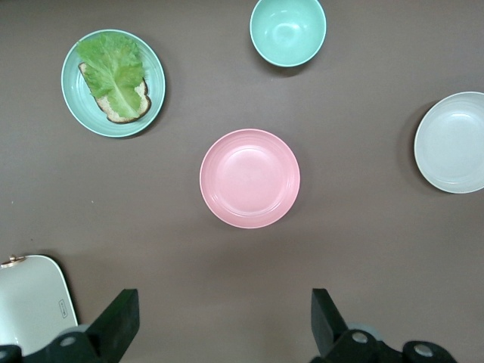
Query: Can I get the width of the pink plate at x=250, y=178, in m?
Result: 0.199 m
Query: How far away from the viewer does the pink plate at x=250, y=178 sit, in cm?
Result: 59.3 cm
